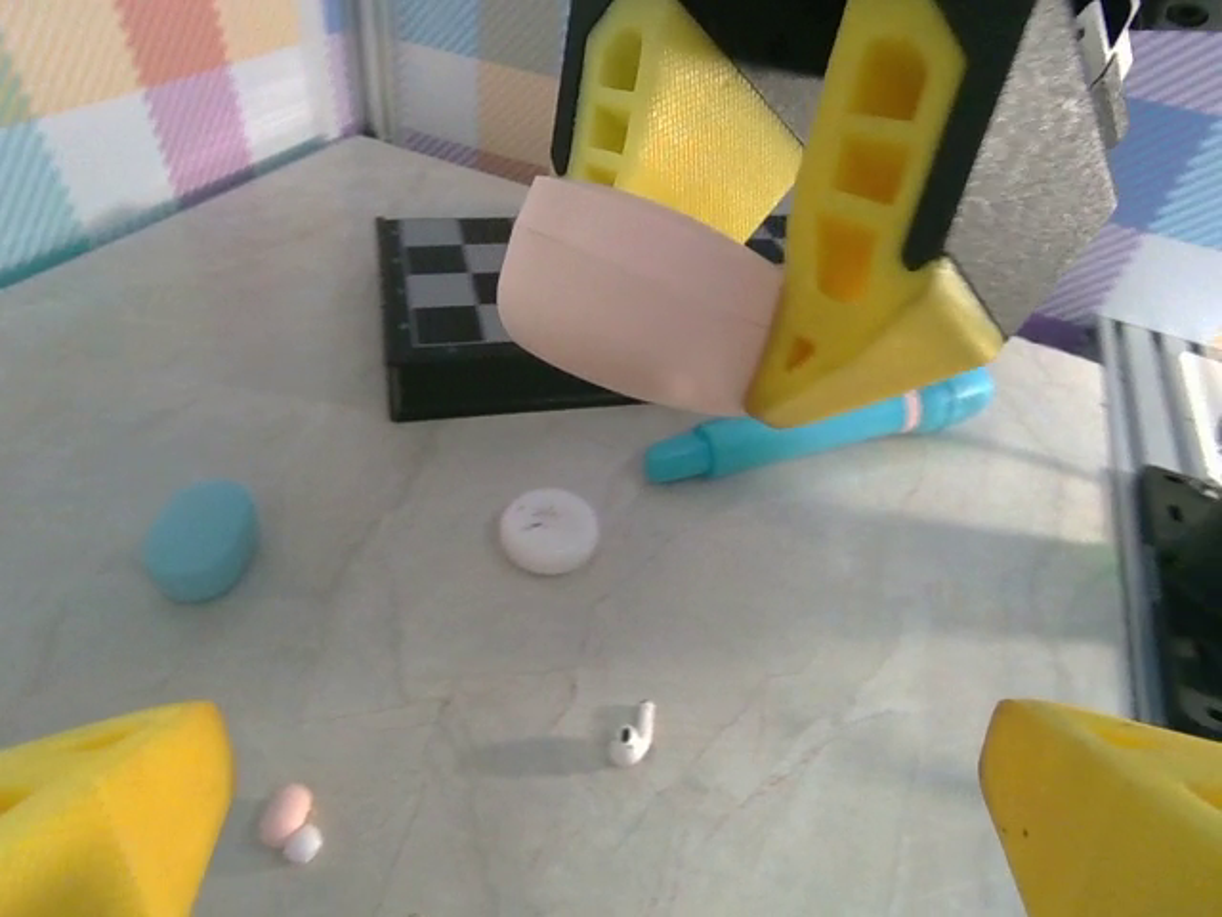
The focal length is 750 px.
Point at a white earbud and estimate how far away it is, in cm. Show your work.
Pixel: (634, 740)
Edges: (617, 766), (654, 710)
Size in the image = √((654 - 617)² + (766 - 710)²) = 67 px
Real size ≈ 2.8 cm
Distance = focal length · real size / size in the image = 750 · 2.8 / 67 = 31.3 cm
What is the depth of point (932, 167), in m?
0.095
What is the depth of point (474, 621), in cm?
34.5
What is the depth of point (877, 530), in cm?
41.7
